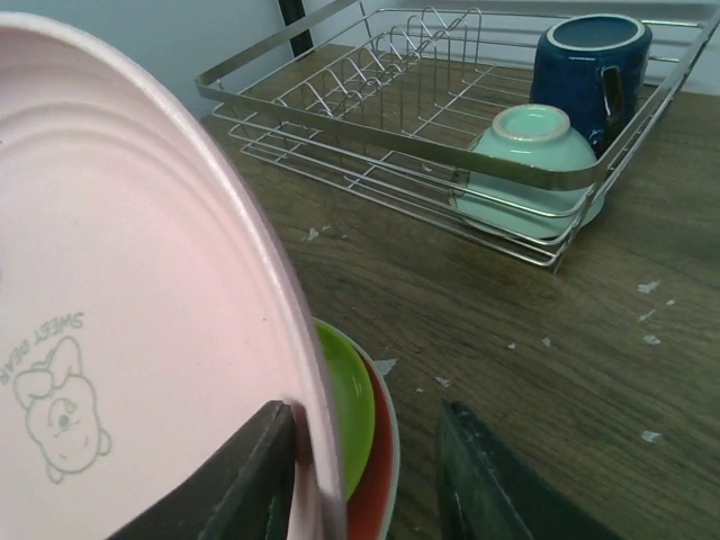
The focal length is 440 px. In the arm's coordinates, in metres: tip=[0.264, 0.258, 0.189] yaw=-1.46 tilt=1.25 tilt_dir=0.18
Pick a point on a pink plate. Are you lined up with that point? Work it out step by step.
Pink plate: at (155, 321)
Spot straight below the gripper: (365, 428)
Gap right in the picture ≈ -0.066 m
Gap up in the picture ≈ 0.041 m
Picture right, in the arm's axes = (cos(yaw), sin(yaw)) = (cos(-1.46), sin(-1.46)) = (0.111, -0.994)
Picture up, in the arm's axes = (-sin(yaw), cos(yaw)) = (0.994, 0.111)
Move = gap right × picture right + gap up × picture up = -0.066 × (0.111, -0.994) + 0.041 × (0.994, 0.111) = (0.033, 0.070) m
Target = tip + move = (0.264, 0.258) + (0.033, 0.070) = (0.297, 0.328) m
Distance to move = √(0.033² + 0.070²) = 0.077 m
Lined up (within 0.02 m)? 0.077 ≥ 0.02, so no
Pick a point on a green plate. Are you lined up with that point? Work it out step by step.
Green plate: at (353, 396)
Spot straight below the gripper: (365, 428)
Gap right in the picture ≈ -0.032 m
Gap up in the picture ≈ 0.085 m
Picture right, in the arm's axes = (cos(yaw), sin(yaw)) = (cos(-1.46), sin(-1.46)) = (0.111, -0.994)
Picture up, in the arm's axes = (-sin(yaw), cos(yaw)) = (0.994, 0.111)
Move = gap right × picture right + gap up × picture up = -0.032 × (0.111, -0.994) + 0.085 × (0.994, 0.111) = (0.081, 0.041) m
Target = tip + move = (0.264, 0.258) + (0.081, 0.041) = (0.345, 0.299) m
Distance to move = √(0.081² + 0.041²) = 0.091 m
Lined up (within 0.02 m)? 0.091 ≥ 0.02, so no
